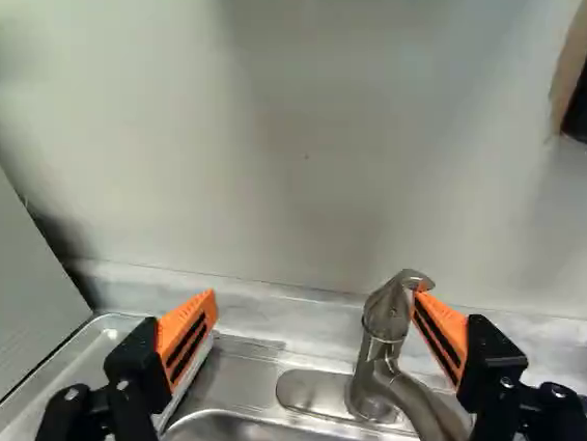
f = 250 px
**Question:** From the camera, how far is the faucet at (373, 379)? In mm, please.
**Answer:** 248 millimetres.

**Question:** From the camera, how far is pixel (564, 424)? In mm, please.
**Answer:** 72 millimetres.

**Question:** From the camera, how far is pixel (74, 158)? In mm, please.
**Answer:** 379 millimetres.

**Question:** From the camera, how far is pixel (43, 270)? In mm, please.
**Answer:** 377 millimetres.

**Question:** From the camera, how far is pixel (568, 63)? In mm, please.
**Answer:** 201 millimetres.

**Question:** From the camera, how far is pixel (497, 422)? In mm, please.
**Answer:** 77 millimetres.

